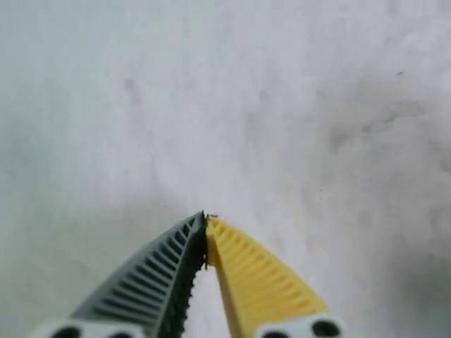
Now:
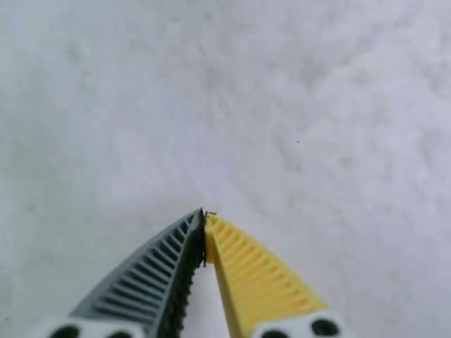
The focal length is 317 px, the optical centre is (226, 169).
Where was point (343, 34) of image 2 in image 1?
[366, 111]
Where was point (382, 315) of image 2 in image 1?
out of view
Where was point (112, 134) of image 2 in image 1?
[157, 166]
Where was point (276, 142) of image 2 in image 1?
[299, 194]
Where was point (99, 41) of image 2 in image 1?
[157, 86]
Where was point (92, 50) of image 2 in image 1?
[151, 93]
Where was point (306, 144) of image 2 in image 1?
[325, 199]
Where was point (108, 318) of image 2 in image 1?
on the gripper
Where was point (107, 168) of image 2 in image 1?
[148, 195]
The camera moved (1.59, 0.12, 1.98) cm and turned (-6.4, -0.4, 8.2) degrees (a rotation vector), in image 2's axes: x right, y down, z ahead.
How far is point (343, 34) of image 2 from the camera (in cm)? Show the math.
In image 1: (366, 111)
Lens distortion: small
Corrected for the turn = (366, 111) rotated by (6.4, 0.4, -8.2) degrees = (360, 53)
Shift in y = 53 - 34 = 19 px
Pixels from centre = 53 - 169 = -116 px
Depth = (focal length * move down - pixels from centre * move ahead) / shift = (317 * 0.12 - (-116) * 1.98) / 19 = (38.04 - (-229.68)) / 19 = 267.72 / 19 = 14.1 cm
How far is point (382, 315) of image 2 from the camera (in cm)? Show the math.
In image 1: out of view, so can't triangulate
Depth by eye: about 12.9 cm
